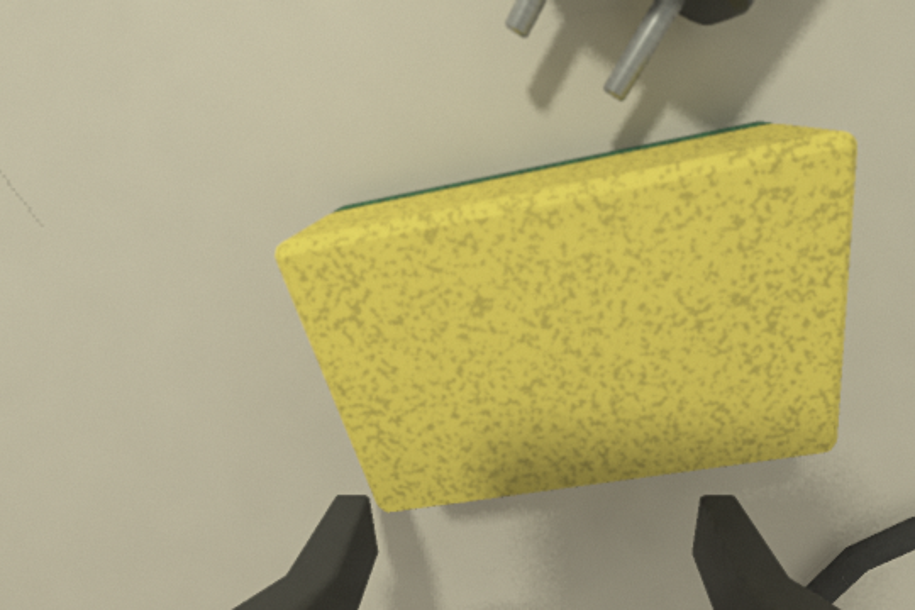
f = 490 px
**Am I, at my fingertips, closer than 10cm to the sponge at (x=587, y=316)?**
Yes.

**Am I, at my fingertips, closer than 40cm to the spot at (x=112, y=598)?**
Yes.

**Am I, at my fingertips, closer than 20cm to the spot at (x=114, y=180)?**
Yes.

